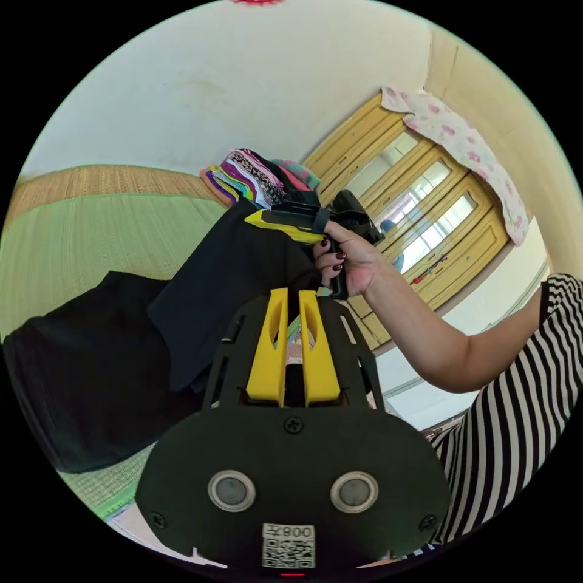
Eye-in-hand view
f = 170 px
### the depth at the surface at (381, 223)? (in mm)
About 1236 mm

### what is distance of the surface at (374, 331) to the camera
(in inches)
About 61.3 in

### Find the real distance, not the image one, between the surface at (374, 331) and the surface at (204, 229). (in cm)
About 162.2 cm

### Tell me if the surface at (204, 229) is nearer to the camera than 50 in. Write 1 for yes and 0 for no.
1

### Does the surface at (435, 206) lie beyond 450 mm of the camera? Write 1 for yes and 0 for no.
1

